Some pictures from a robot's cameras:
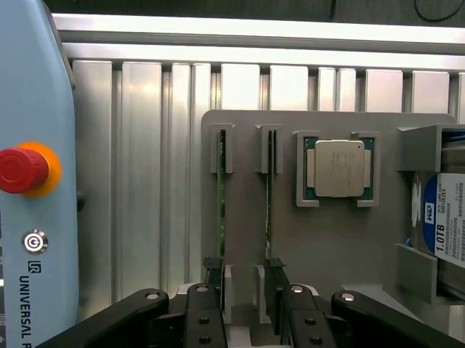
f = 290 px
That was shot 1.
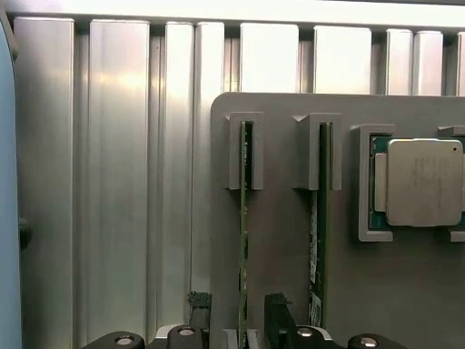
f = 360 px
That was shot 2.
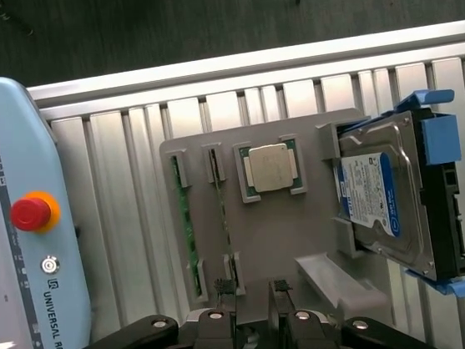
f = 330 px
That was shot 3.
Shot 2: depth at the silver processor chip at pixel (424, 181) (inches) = 6.9
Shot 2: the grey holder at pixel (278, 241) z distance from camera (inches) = 7.3
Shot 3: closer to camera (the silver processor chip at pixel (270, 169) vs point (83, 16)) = silver processor chip at pixel (270, 169)
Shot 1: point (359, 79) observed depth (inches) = 9.5
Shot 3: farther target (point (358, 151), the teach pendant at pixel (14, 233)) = teach pendant at pixel (14, 233)
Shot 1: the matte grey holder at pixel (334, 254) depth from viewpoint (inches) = 9.1
